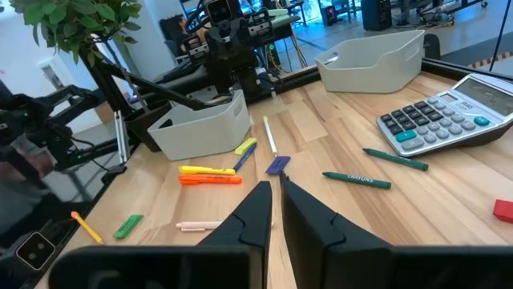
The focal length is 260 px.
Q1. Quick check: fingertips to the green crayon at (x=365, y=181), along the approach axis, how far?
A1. 185 mm.

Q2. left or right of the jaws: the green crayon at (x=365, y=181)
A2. Right.

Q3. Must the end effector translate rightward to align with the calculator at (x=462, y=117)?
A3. Yep.

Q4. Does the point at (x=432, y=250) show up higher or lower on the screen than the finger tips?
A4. Lower.

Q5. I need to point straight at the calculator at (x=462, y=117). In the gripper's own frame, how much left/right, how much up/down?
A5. 251 mm right / 23 mm down.

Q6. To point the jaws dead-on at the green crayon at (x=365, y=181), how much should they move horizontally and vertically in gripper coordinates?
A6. 124 mm right / 94 mm down.

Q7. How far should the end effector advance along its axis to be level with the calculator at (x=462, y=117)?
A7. 223 mm.

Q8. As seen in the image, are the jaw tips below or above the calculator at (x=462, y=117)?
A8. Below.

